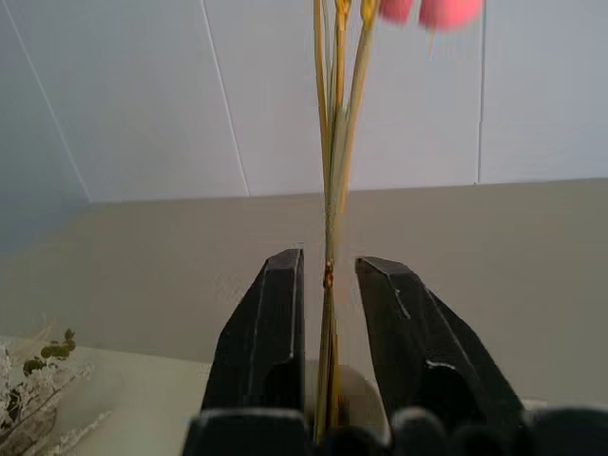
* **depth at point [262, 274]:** 80 mm
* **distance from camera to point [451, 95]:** 516 mm
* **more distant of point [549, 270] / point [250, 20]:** point [250, 20]
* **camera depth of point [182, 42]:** 605 mm
